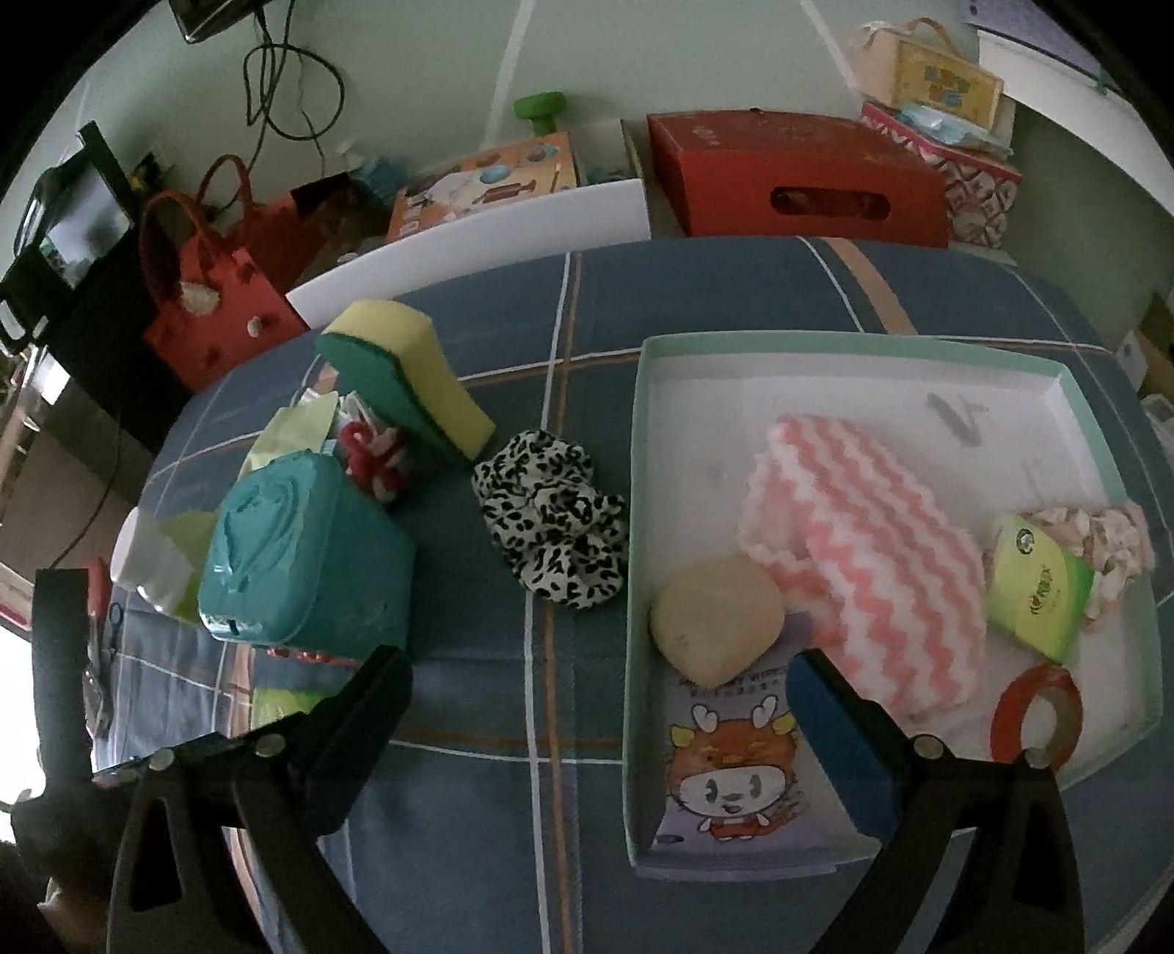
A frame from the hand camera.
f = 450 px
- With depth measured from the camera, does `depth(the leopard scrunchie) < depth(the cartoon pack)` hold?
- no
- A box must be placed so both the cartoon pack and the yellow-green sponge at (408,371) are to its right in the image. Which one should it sit just beside, the yellow-green sponge at (408,371) or the cartoon pack?
- the yellow-green sponge
- If the yellow-green sponge at (408,371) and the beige sponge at (716,621) swapped places, which way would the yellow-green sponge at (408,371) have to move across the image, right or left?
- right
- Which direction should the cartoon pack be pushed, away from the camera or toward the camera, so it ends up the same distance from the lens as the leopard scrunchie?
- away from the camera
- Would someone who claims the pale green tray at (852,346) lies left of the image centre be mistaken?
- yes
